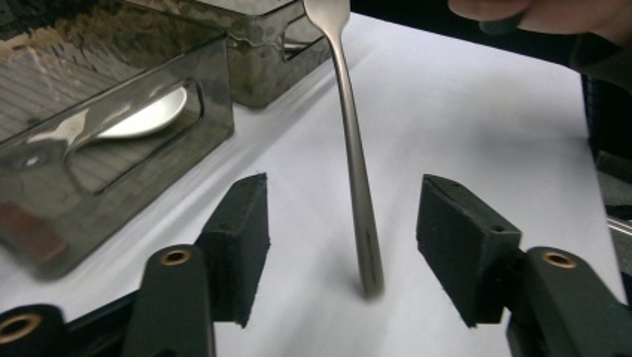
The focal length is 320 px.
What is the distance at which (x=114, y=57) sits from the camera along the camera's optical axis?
270mm

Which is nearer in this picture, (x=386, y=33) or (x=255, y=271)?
(x=255, y=271)

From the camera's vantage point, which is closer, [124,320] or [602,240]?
[124,320]

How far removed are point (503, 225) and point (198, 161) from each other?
19.6 centimetres

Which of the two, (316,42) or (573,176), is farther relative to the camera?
(316,42)

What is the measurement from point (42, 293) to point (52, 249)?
0.025 m

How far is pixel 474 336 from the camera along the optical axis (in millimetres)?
161

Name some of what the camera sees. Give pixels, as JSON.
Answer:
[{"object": "fork", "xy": [356, 179]}]

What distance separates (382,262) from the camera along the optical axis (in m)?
0.185

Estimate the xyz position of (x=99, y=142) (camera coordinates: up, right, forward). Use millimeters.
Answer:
(26, -153, 227)

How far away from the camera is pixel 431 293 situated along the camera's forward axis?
0.175m

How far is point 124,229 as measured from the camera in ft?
0.600

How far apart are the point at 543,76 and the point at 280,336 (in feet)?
1.332

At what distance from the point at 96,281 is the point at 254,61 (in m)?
0.174

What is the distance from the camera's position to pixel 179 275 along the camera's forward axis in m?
0.061

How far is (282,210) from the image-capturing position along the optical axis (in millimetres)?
204

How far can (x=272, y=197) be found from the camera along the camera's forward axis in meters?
0.211

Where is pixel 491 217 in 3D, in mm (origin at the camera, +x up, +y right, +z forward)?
(-9, 40, 74)
